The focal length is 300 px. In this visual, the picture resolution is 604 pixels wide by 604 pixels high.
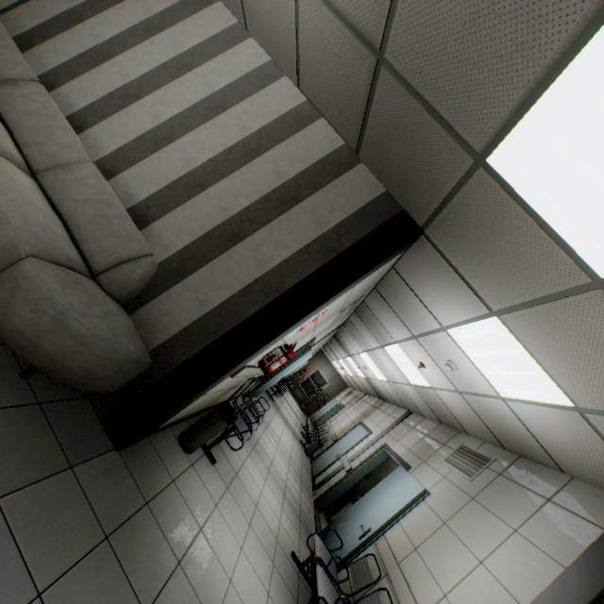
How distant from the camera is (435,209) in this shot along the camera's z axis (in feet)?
8.41

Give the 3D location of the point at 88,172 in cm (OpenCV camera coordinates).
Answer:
(-207, -126, 293)

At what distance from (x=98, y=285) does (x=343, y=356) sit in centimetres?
1107

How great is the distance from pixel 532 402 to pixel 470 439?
2549mm

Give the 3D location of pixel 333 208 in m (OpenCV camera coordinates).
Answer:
(0.31, -0.92, 2.95)

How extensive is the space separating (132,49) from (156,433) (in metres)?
4.23

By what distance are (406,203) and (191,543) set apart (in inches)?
140

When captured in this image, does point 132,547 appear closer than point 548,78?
No

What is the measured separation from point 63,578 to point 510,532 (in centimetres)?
389

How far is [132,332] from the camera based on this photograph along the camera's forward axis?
255 centimetres

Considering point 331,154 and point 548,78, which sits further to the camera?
point 331,154

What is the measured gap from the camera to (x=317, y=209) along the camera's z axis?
116 inches

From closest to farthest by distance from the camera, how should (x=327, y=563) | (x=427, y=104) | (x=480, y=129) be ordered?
(x=480, y=129), (x=427, y=104), (x=327, y=563)

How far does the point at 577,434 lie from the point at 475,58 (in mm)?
3162

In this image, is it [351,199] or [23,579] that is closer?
[23,579]

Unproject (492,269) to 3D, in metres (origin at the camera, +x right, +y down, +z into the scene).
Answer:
(1.51, -0.26, 2.40)

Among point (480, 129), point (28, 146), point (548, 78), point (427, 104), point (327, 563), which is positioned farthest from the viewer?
point (327, 563)

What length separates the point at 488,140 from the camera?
179cm

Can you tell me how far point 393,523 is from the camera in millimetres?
4242

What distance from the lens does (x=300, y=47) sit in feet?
9.09

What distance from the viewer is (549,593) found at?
2.43m

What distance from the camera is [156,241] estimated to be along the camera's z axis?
9.48 feet

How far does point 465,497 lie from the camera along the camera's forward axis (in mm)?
4020
